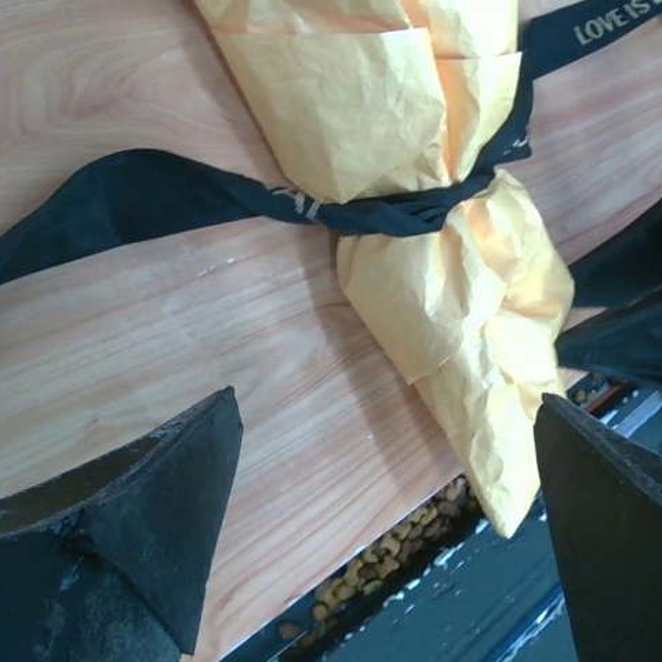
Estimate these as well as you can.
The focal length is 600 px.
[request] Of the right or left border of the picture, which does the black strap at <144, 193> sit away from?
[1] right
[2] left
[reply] 1
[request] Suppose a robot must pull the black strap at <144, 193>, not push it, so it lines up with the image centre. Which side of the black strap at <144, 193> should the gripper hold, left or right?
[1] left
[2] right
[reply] 2
